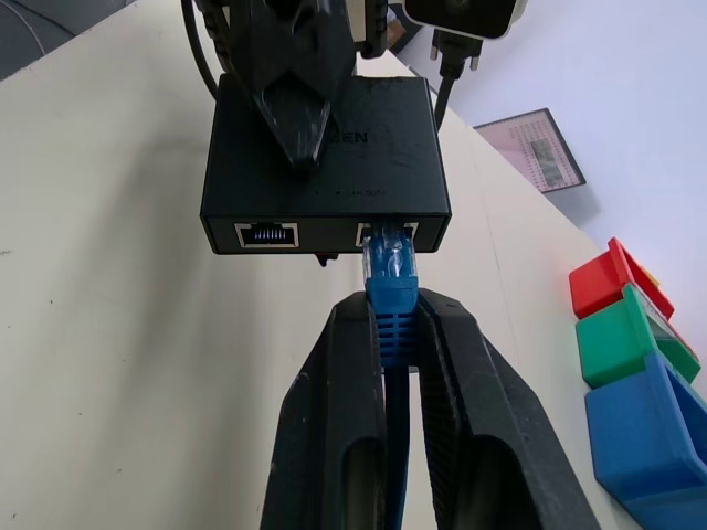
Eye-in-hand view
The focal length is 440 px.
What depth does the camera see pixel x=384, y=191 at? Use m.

0.109 m

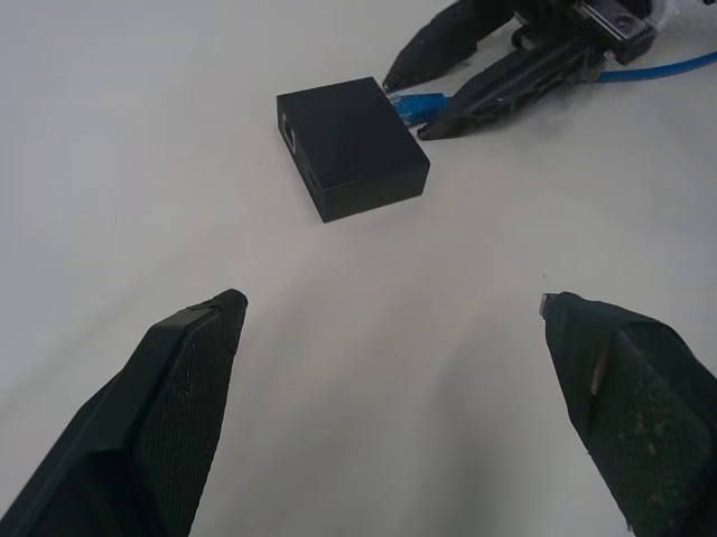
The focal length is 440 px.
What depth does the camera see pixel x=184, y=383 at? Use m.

0.069 m

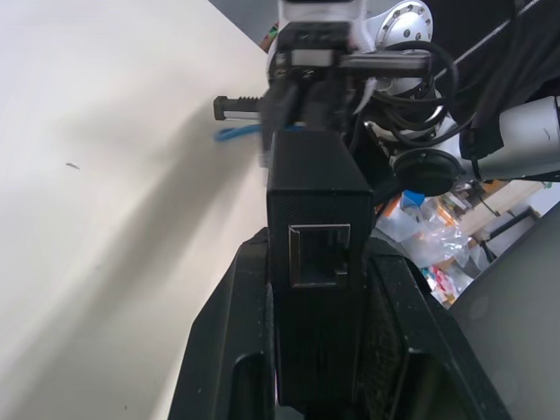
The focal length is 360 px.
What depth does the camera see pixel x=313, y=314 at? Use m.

0.077 m

